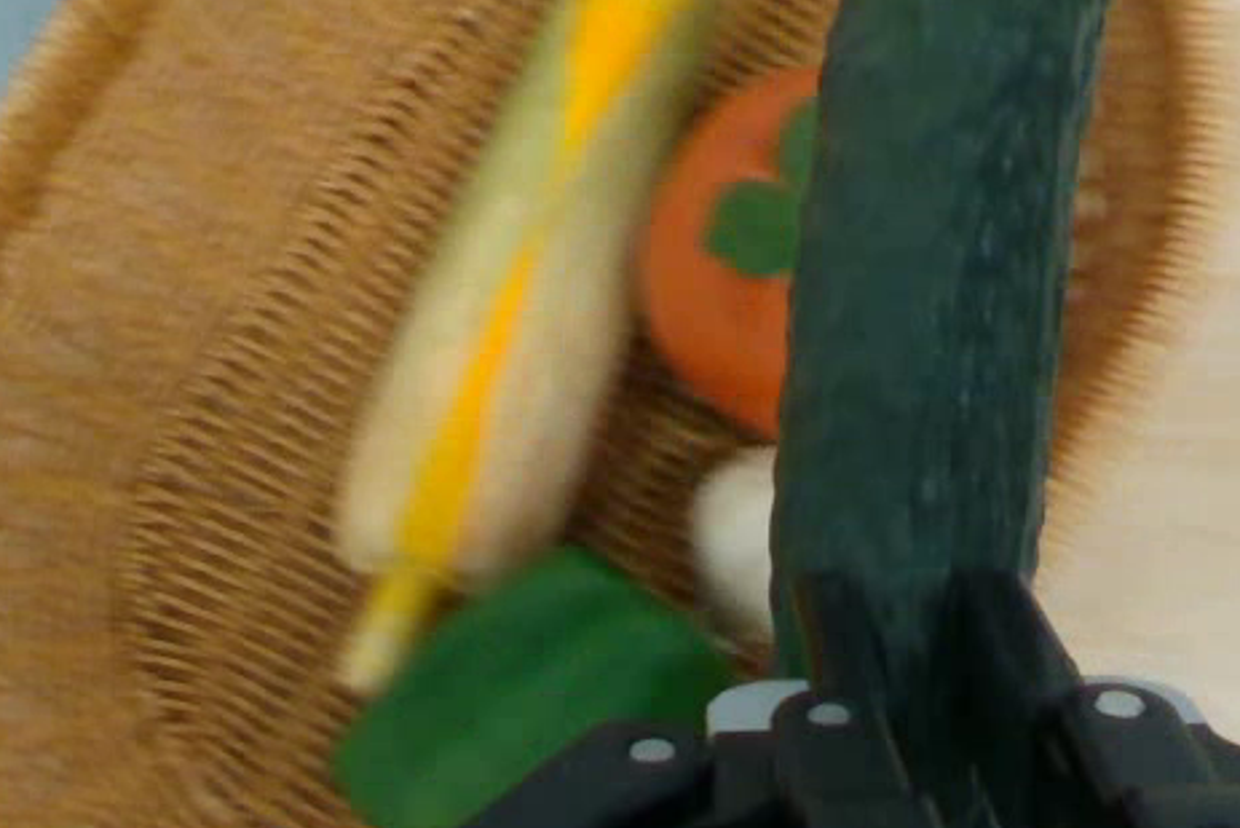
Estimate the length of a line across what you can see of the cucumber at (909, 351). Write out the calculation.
Actual size ≈ 3.3 cm
Edge pixels: (790, 336), (1055, 370)
Apparent size = √((1055 − 790)² + (370 − 336)²) = 267 px
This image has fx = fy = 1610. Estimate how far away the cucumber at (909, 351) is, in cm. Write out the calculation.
Depth = focal length × actual size ÷ apparent size = 1610 × 3.3 ÷ 267 = 19.9 cm
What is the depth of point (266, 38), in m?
0.428
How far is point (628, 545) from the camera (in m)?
0.413
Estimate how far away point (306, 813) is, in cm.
40.7
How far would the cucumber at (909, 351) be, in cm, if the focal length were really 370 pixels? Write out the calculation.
Depth = focal length × actual size ÷ apparent size = 370 × 3.3 ÷ 267 = 4.6 cm
